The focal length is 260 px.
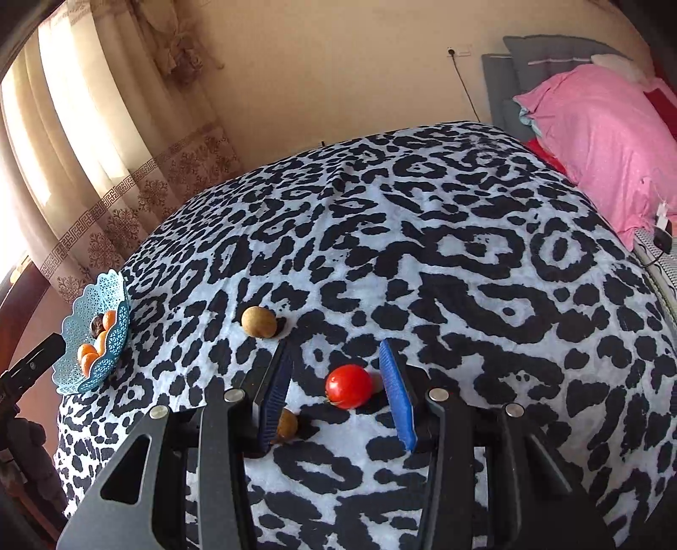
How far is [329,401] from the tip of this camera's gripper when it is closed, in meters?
0.051

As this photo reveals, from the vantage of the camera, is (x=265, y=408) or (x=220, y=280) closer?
(x=265, y=408)

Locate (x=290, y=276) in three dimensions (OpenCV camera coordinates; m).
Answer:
(-0.043, -0.002, 0.246)

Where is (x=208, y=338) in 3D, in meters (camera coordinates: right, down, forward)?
(-0.124, 0.057, 0.228)

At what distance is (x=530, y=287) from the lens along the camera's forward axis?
0.155 metres

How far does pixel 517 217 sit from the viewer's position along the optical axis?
20.0 cm

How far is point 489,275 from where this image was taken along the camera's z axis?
176 mm

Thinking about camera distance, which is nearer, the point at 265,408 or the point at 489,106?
the point at 265,408

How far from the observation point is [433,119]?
4.197 feet

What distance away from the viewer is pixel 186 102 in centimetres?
110.3

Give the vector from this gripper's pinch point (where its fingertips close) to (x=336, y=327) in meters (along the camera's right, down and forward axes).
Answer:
(-0.001, 0.000, 0.063)

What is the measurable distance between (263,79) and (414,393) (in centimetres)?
171.1

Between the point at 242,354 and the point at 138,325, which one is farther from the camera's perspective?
the point at 138,325

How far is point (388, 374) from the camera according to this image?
0.326 feet

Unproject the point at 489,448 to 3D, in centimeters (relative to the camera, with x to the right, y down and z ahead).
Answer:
(4.8, 5.3, 5.8)

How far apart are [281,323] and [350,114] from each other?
1526 mm

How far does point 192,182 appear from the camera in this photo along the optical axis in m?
1.170

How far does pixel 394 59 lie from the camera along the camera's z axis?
1.067m

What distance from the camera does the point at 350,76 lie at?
1.167 metres

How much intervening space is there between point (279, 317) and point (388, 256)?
107mm

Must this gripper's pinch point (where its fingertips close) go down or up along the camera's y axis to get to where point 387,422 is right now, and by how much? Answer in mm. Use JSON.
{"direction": "down", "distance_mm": 48}

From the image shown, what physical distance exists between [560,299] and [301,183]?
14.26 inches

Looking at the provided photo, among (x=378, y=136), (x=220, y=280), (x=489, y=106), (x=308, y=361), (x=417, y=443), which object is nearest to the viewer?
(x=417, y=443)

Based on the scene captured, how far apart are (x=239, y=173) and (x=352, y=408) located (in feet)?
5.825

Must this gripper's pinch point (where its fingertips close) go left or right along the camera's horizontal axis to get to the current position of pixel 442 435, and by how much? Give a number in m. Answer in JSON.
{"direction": "right", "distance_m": 0.028}

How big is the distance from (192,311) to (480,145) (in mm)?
441

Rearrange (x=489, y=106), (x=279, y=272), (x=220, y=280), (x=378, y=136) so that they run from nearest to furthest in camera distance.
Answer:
(x=279, y=272) → (x=220, y=280) → (x=378, y=136) → (x=489, y=106)
